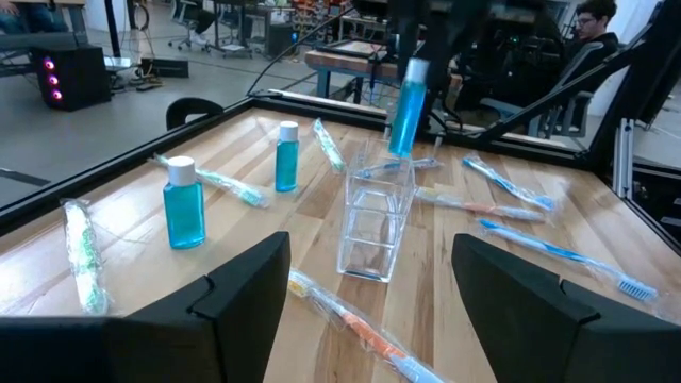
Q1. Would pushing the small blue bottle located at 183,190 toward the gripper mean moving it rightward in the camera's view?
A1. yes

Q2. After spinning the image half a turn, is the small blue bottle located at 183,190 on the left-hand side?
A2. no

